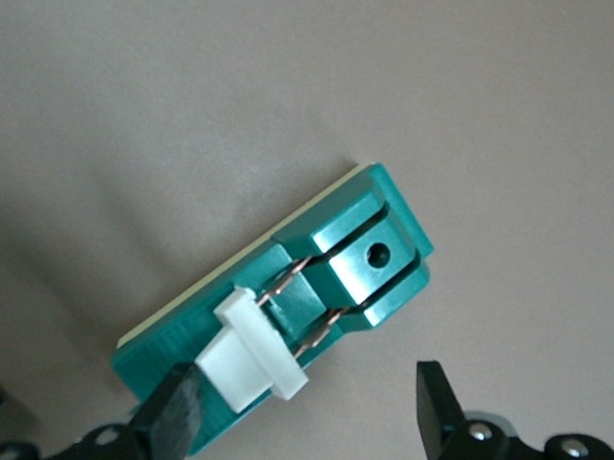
Quick sanity check: is the switch near (349, 249) closer than 40 millimeters to the end effector tips?
A. No B. Yes

A

